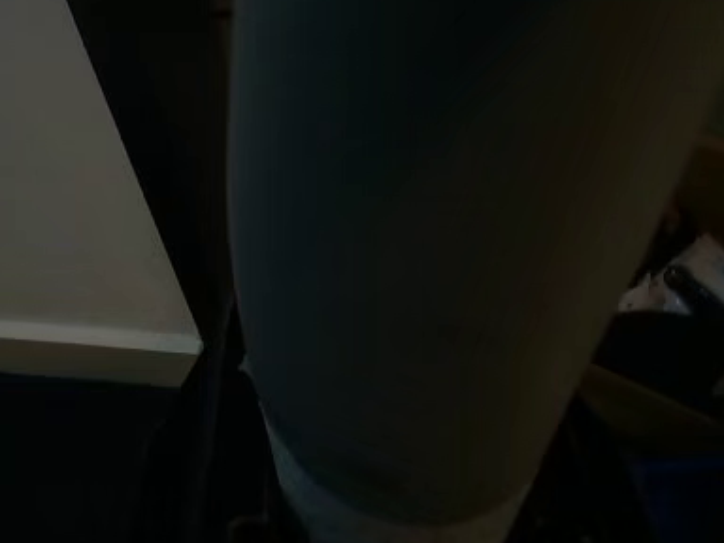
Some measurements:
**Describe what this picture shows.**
A very dim close-up view is mostly filled by a large, dark, smooth rounded shape, with a flat pale surface on one side and some shadowy clutter on the other.

**How far off is point [538, 242] from point [504, 498]? [centimeters] Leave out the unit.**
2.4

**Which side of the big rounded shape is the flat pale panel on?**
The left side

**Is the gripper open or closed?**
Can't tell; no gripper is clearly visible

**Is the point at [468, 174] or is point [100, 342] the farther one from the camera?**
point [100, 342]

**How much distance separates the camera from point [447, 57]? [centimeters] Leave out the unit.**
4.6

